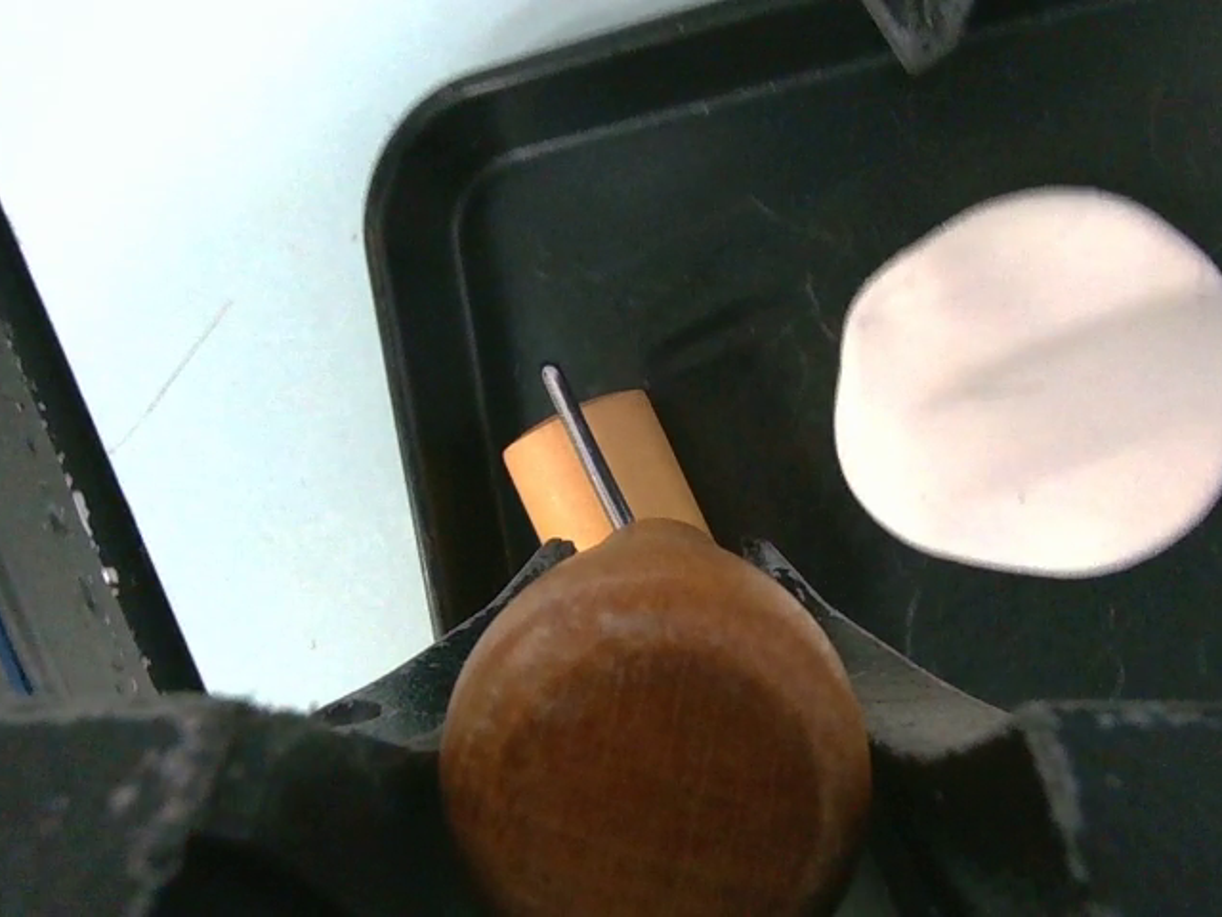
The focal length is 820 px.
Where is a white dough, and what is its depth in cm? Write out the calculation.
Position in the image: (1037, 402)
Endpoints: (1039, 190), (1039, 574)
Apparent size = 574 - 190 = 384 px
Actual size ≈ 9.3 cm
Depth = focal length * actual size / apparent size = 820 * 9.3 / 384 = 19.9 cm
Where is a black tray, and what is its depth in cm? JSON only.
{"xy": [650, 191], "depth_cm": 22.3}
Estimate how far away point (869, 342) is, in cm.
21.0
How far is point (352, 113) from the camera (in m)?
0.25
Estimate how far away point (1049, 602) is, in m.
0.21
